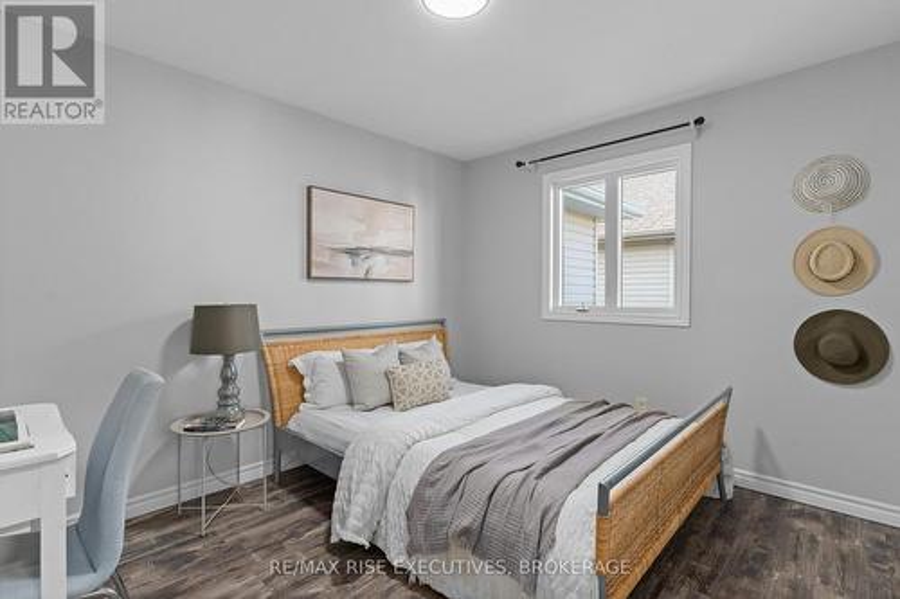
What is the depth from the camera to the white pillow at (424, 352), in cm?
344.4
